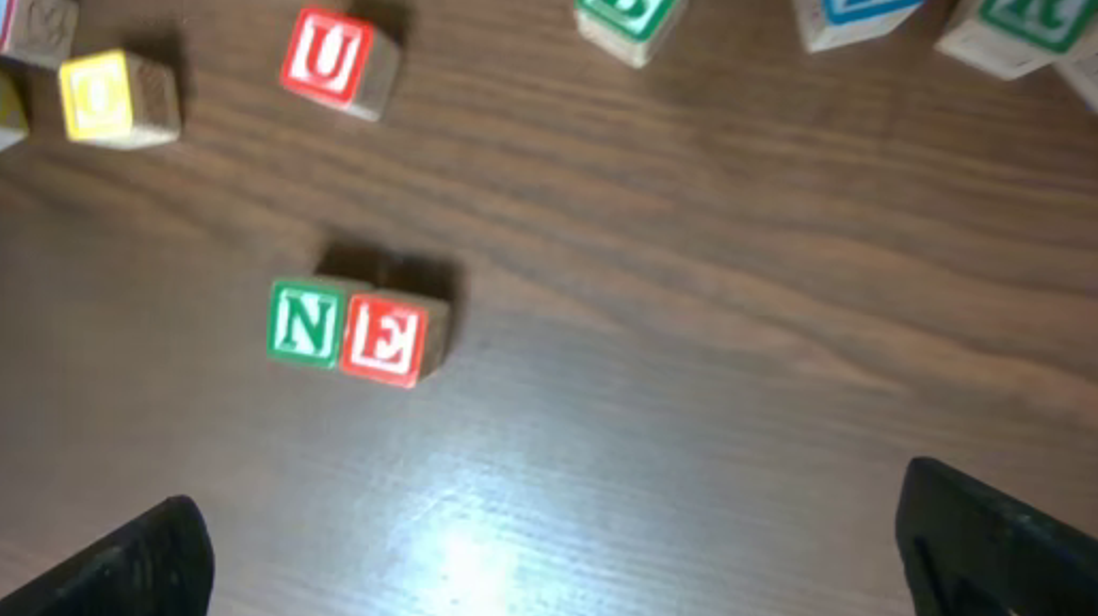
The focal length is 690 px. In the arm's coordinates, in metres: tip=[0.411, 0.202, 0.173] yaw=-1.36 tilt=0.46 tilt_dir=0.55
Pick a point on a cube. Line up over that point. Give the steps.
Cube: pixel (120, 94)
Spot straight below the gripper: (609, 377)
Error right in the picture ≈ -0.188 m
Error up in the picture ≈ 0.109 m
Picture right, in the arm's axes = (cos(yaw), sin(yaw)) = (cos(-1.36), sin(-1.36)) = (0.209, -0.978)
Picture up, in the arm's axes = (-sin(yaw), cos(yaw)) = (0.978, 0.209)
Move = error right × picture right + error up × picture up = -0.188 × (0.209, -0.978) + 0.109 × (0.978, 0.209) = (0.067, 0.207) m
New position = tip + move = (0.411, 0.202) + (0.067, 0.207) = (0.478, 0.409) m
Length of the move = √(0.067² + 0.207²) = 0.218 m
Already lined up (within 0.02 m)? 0.218 ≥ 0.02, so no
